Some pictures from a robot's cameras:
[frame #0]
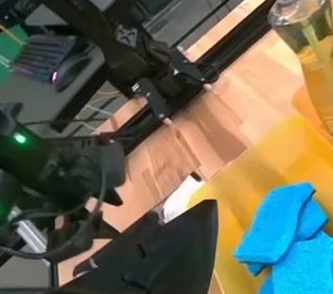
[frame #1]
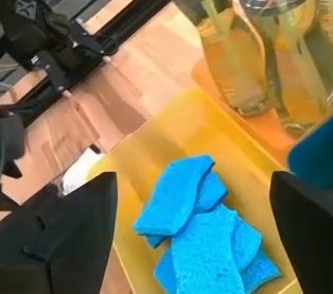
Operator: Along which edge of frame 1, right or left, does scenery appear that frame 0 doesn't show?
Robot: right
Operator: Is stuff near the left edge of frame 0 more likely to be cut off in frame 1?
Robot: yes
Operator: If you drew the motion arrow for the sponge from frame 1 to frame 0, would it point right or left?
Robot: right
